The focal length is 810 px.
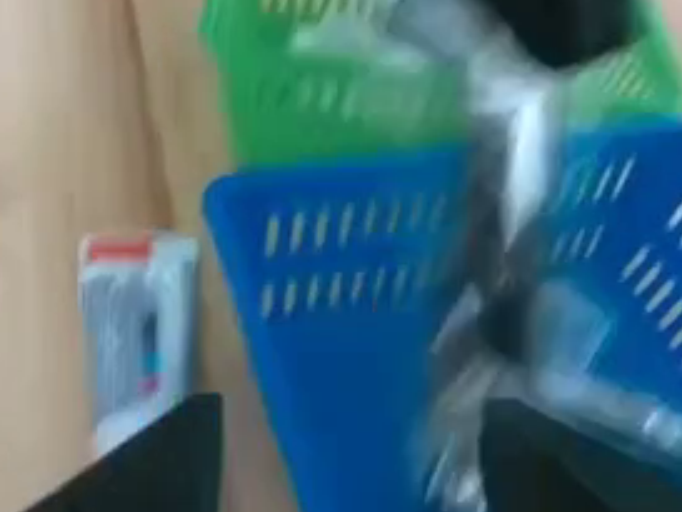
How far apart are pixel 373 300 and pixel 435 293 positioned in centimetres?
2.1

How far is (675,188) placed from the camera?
254mm

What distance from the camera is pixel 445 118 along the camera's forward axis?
25.8cm

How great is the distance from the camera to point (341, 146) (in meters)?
0.270

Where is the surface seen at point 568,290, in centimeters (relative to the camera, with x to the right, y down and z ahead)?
(7.4, 1.2, 27.0)

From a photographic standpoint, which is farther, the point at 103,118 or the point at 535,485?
the point at 103,118

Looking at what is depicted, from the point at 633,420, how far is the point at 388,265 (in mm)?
81

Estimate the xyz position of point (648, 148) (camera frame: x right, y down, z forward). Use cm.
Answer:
(9.2, -3.2, 25.0)

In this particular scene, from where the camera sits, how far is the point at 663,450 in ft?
0.738

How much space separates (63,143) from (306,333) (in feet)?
0.375

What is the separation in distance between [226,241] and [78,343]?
68 millimetres

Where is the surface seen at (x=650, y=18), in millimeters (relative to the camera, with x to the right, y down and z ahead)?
(105, -81, 287)

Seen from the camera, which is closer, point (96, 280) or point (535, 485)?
point (535, 485)

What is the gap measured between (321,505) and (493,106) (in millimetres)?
90

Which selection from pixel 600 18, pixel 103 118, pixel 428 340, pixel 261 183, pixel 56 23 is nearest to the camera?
pixel 600 18

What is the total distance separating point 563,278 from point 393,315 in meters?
0.062

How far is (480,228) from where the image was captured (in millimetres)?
189

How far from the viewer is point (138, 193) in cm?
27.1

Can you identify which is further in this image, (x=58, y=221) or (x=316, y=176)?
(x=58, y=221)

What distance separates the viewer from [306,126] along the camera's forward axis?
0.264 metres

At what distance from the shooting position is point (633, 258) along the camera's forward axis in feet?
0.889

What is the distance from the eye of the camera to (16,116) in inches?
11.22

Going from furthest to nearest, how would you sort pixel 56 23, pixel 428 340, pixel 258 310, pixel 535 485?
1. pixel 56 23
2. pixel 428 340
3. pixel 258 310
4. pixel 535 485
